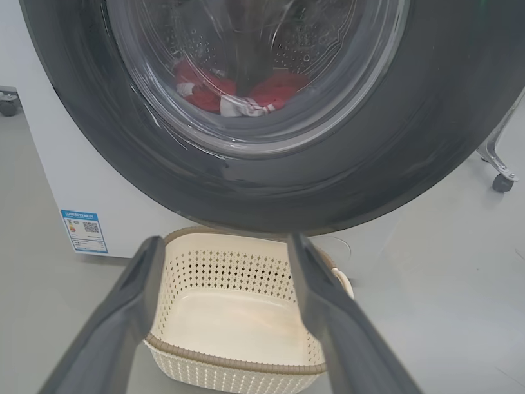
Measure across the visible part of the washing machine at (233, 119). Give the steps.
Real size ≈ 53.4 cm
Edge pixels: (27, 119), (500, 119)
Size in pixels = 500 − 27 = 473 px
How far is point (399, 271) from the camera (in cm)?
67.0
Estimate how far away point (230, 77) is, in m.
0.452
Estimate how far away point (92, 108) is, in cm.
38.7
